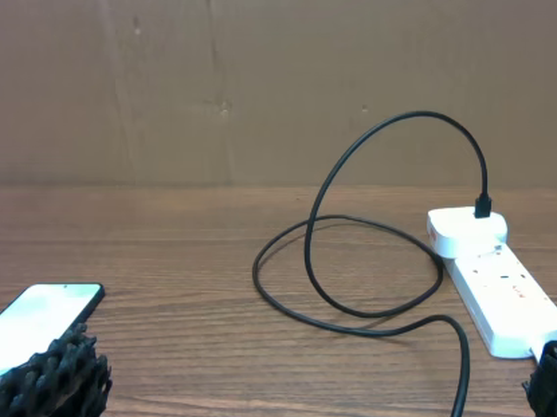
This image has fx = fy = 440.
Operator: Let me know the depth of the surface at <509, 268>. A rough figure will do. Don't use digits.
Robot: Three hundred sixty-seven millimetres.
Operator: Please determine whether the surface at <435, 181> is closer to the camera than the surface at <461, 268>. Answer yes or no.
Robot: No.
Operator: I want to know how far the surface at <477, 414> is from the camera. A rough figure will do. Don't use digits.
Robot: Two hundred seventy-seven millimetres.
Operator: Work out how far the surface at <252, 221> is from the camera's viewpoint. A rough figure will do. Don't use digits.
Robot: Five hundred forty-two millimetres.
